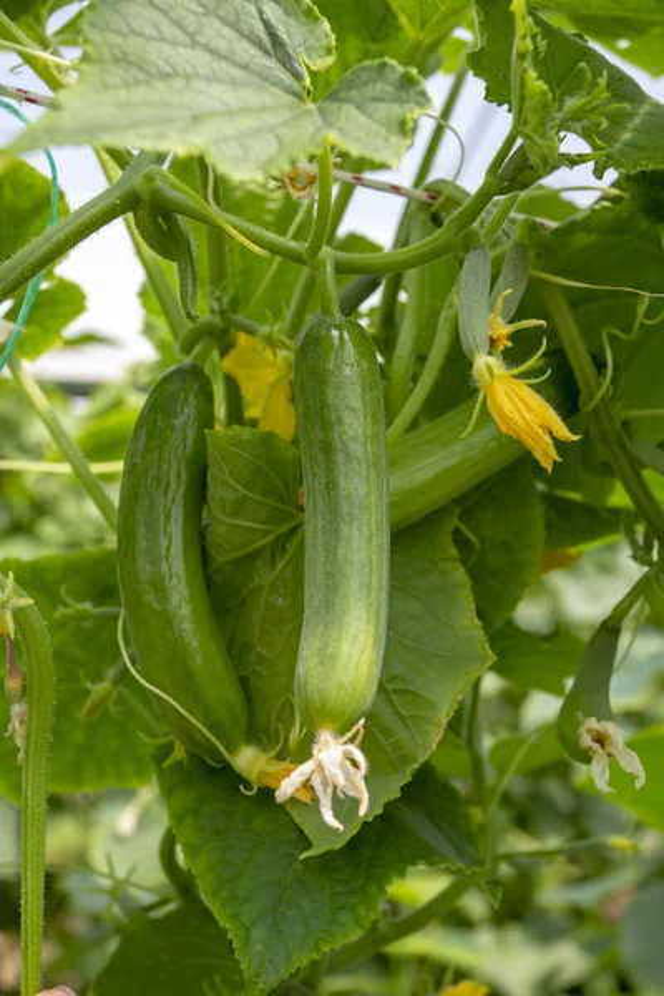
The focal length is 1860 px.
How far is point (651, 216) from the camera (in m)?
0.789
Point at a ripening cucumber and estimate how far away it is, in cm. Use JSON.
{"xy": [341, 523], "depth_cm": 66.5}
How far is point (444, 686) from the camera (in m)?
0.769
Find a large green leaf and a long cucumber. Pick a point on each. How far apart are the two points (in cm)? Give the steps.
Large green leaf: at (276, 618), depth ~ 78.4 cm
Long cucumber: at (175, 566), depth ~ 75.1 cm
Gap in the image plane ~ 4.6 cm
Depth gap = 78.4 - 75.1 = 3.3 cm
Total distance = sqrt(gap in the image plane**2 + depth gap**2) = sqrt(4.6**2 + 3.3**2) = 5.7 cm
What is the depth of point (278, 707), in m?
0.769
